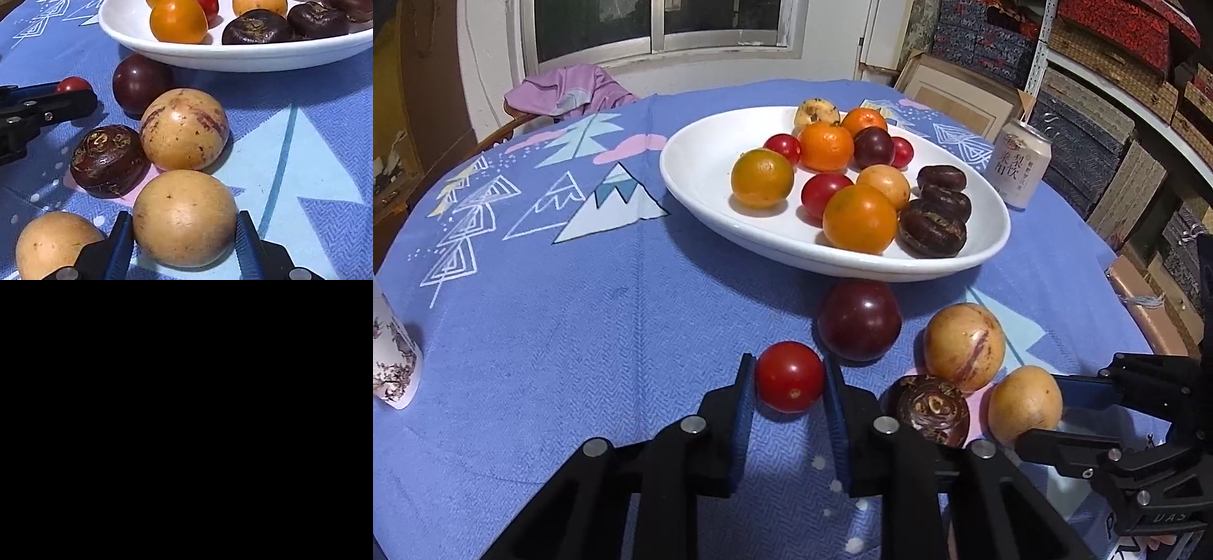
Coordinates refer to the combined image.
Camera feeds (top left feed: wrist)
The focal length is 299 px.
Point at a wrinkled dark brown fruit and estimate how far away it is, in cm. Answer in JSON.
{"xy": [110, 160], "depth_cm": 14.7}
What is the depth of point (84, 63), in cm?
26.1
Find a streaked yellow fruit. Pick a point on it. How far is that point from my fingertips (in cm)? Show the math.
Where the fingertips would meet: pixel (187, 226), depth ≈ 12.9 cm
Streaked yellow fruit: pixel (185, 129), depth ≈ 13.5 cm
Ahead = object depth − fingertip depth = 13.5 − 12.9 = 0.6 cm
Right of the fingertips ≈ -0.1 cm
Down from the fingertips ≈ -4.3 cm
Total distance = √(ahead² + right² + down²) = √(0.6² + (-0.1)² + (-4.3)²) = 4.3 cm
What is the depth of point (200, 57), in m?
0.146
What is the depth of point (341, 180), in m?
0.130
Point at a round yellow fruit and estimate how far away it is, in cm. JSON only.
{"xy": [184, 218], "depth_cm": 10.9}
